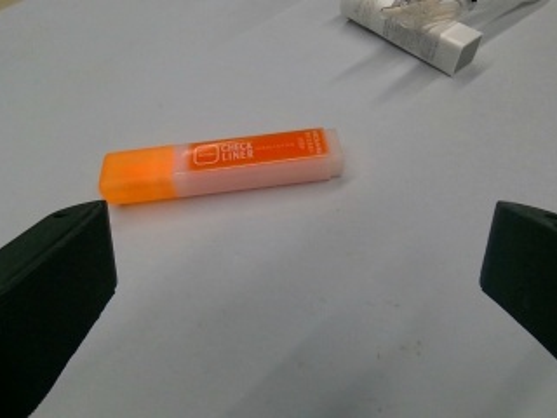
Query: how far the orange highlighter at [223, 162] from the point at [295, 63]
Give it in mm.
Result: 103 millimetres
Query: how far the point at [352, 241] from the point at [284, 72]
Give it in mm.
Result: 127 millimetres
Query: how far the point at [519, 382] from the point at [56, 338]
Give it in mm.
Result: 144 millimetres
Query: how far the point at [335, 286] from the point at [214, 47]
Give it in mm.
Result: 191 millimetres
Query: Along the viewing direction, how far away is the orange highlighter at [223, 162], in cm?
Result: 17.9 centimetres
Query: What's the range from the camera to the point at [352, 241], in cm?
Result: 16.8 centimetres
